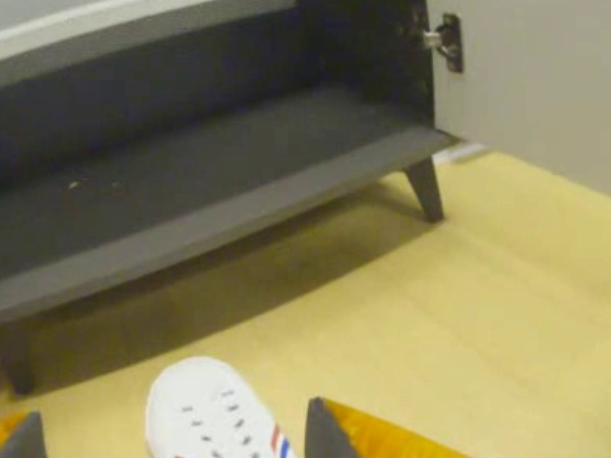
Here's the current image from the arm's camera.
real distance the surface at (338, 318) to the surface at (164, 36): 44.5 centimetres
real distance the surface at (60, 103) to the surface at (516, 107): 52.0 centimetres
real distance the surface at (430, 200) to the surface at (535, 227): 14.2 centimetres
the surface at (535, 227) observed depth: 57.6 centimetres
